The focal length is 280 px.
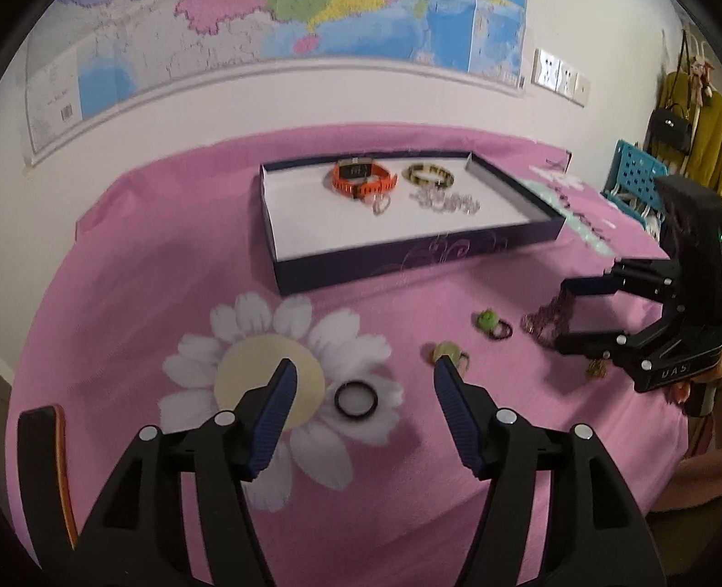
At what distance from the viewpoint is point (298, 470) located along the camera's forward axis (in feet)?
0.36

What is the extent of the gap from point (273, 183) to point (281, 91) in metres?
0.16

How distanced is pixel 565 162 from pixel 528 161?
180 millimetres

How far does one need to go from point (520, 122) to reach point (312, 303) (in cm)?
59.1

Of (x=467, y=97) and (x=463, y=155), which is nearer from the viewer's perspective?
(x=463, y=155)

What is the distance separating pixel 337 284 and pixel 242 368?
0.09 m

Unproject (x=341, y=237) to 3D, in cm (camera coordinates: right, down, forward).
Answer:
(-1.6, -4.7, 23.4)

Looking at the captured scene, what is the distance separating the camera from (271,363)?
0.15m

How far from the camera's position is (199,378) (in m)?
0.14

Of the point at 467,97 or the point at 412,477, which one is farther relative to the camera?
the point at 467,97

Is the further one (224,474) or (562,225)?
(562,225)

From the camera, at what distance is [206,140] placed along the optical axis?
0.32 meters

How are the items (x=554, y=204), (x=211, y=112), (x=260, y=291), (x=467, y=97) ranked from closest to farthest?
(x=260, y=291) → (x=211, y=112) → (x=554, y=204) → (x=467, y=97)

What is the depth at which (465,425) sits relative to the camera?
0.257 ft

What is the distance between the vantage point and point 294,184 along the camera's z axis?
301 millimetres

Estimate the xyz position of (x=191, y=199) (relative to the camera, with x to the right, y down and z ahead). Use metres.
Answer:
(-0.208, -0.114, 0.286)

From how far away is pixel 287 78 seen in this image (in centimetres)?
29.7

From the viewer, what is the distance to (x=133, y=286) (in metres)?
0.18

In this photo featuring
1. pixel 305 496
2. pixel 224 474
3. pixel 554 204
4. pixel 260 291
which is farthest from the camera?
pixel 554 204

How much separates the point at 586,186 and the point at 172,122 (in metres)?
0.77

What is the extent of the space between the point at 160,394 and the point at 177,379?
1.5cm

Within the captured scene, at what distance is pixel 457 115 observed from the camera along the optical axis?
1.351 feet

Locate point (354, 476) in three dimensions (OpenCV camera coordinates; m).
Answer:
(-0.003, 0.085, 0.111)
